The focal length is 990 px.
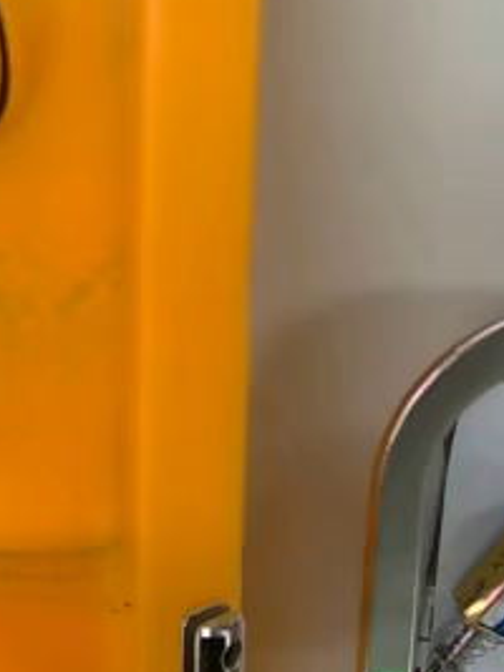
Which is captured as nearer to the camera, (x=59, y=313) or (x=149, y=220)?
(x=149, y=220)

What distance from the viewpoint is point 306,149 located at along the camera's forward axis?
209mm

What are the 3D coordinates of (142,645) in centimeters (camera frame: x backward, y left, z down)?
(-16.1, 1.8, 5.1)

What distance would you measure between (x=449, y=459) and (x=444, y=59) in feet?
0.289

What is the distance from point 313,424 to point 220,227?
0.091 meters

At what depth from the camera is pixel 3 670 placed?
18.8 cm

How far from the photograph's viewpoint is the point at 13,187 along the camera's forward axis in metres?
0.203

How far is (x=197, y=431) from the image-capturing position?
15.2cm

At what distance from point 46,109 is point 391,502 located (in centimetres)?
10.5

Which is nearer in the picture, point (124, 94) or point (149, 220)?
point (149, 220)

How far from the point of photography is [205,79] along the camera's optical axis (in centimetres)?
13.8

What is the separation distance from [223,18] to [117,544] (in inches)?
5.20

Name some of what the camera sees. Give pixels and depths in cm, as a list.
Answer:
- tray [399, 590]: 20.6 cm

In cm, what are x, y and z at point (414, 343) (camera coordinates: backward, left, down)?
(-22.3, -3.6, 0.2)

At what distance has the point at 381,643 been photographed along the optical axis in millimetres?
208

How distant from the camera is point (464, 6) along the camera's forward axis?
0.205 meters

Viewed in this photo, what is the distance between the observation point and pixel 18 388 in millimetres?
215
